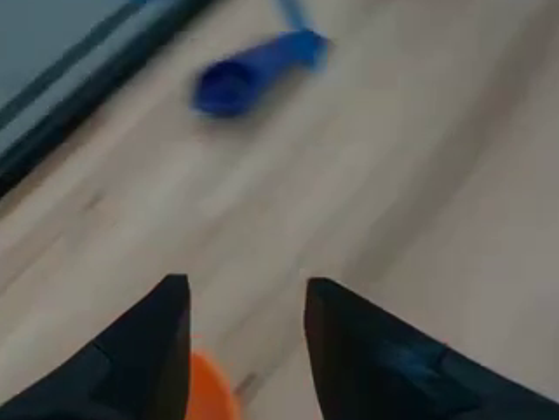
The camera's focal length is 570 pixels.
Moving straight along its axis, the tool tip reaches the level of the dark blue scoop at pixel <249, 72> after thirty-six centimetres.
